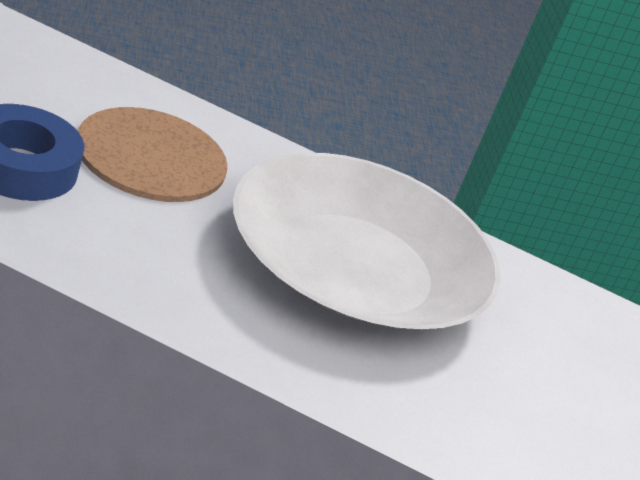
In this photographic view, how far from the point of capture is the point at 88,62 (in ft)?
2.77

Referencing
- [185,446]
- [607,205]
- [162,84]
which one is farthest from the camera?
[607,205]

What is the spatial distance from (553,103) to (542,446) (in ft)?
4.41

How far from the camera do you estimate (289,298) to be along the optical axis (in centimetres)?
71.5

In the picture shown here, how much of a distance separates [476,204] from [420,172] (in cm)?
92.0

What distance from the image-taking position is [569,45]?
1914 millimetres

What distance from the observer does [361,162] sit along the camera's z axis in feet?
2.63

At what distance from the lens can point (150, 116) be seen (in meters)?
0.81

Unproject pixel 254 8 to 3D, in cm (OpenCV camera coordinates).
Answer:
(-16.4, -58.0, 340.2)

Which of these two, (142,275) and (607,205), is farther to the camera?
(607,205)

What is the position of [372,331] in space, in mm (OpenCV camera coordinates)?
(28, 48, 713)

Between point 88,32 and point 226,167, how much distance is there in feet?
7.71

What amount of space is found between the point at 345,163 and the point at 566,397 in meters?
0.19

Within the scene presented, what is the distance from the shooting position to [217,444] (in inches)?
26.53

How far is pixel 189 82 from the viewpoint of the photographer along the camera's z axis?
3.01 meters

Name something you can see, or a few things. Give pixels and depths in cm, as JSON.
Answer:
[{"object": "plate", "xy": [366, 241], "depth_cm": 77.2}]

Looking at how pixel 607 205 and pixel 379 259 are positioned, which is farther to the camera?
pixel 607 205

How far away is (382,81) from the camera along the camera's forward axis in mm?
3296
